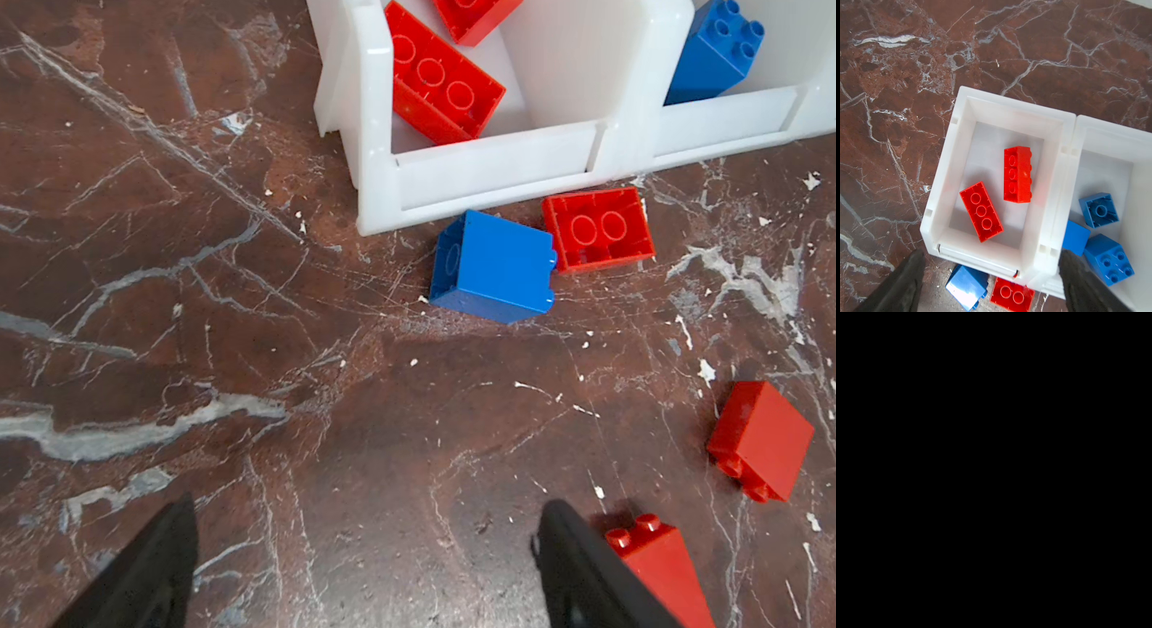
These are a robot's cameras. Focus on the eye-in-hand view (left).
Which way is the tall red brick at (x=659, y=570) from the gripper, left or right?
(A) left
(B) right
B
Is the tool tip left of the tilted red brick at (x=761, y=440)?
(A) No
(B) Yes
B
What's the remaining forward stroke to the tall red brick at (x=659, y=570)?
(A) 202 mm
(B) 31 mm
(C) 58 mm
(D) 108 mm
C
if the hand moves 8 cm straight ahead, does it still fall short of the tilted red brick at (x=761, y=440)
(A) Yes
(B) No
A
